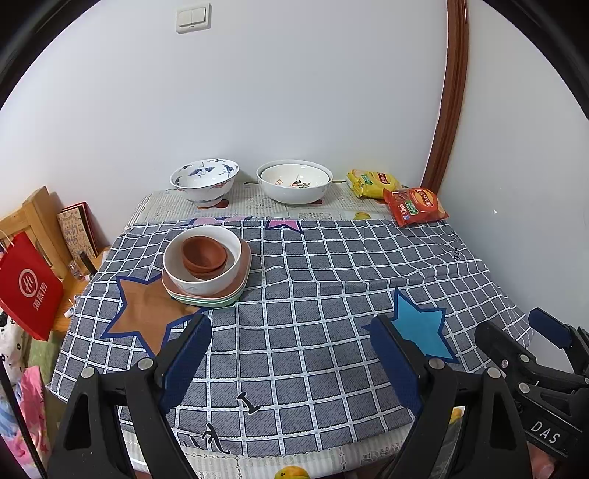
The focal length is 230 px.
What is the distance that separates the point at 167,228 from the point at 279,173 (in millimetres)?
340

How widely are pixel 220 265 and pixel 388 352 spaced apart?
28.1cm

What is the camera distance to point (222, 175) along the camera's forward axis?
58.3 cm

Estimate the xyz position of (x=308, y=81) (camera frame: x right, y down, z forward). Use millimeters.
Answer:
(47, -477, 481)

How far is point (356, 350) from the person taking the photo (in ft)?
0.956

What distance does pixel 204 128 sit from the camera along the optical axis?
20.63 inches

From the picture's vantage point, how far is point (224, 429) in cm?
20.0

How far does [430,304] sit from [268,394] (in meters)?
0.312

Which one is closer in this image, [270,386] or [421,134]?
[270,386]

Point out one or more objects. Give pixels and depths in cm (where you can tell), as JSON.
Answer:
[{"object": "wooden chair", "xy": [40, 214]}, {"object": "larger white bowl", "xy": [295, 180], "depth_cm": 62.8}, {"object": "blue-patterned bowl", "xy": [204, 182]}, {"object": "red paper bag", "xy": [27, 287]}, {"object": "checked grey cloth", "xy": [313, 279], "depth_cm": 37.4}]

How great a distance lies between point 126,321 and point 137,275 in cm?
8.6

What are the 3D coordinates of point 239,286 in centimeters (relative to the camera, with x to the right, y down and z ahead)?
(-7.5, 4.3, 32.1)

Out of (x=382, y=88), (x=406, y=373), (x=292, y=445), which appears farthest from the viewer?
(x=382, y=88)

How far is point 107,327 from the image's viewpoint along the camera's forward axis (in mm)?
265

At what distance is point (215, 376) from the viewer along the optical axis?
9.88 inches

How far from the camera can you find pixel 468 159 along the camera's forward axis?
529 mm

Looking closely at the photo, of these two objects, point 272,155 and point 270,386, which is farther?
point 272,155

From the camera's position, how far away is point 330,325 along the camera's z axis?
12.73 inches
